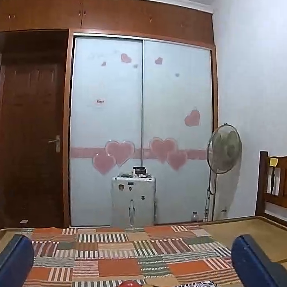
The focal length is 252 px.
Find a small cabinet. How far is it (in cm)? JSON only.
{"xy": [133, 200], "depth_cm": 203.7}
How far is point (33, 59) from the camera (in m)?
2.686
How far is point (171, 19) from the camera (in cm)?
235.1
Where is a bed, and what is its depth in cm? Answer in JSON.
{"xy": [132, 250], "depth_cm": 122.4}
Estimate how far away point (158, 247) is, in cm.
126.6
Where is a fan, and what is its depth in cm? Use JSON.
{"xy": [223, 147], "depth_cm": 199.7}
